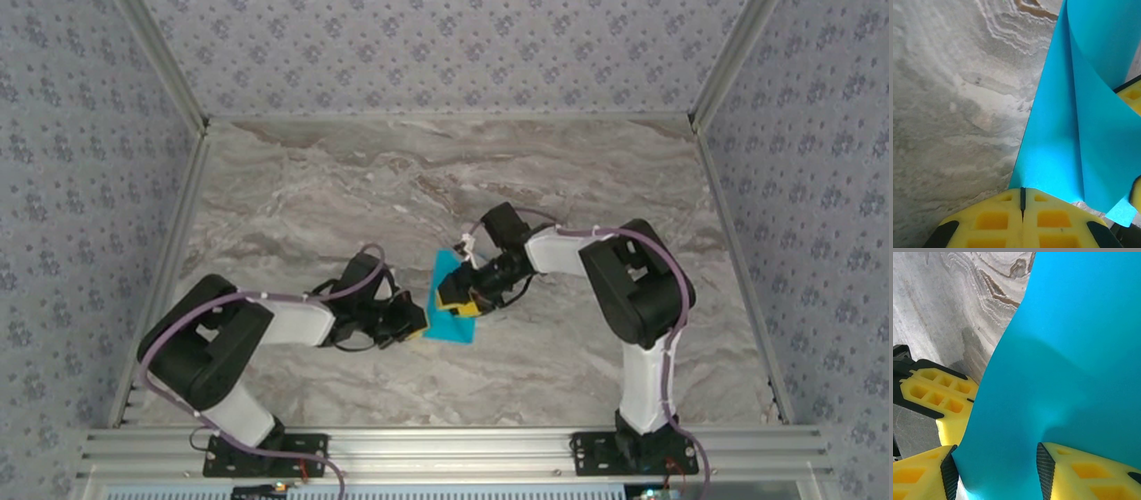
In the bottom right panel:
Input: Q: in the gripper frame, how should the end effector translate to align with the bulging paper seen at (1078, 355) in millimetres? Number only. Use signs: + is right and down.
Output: 26, -49
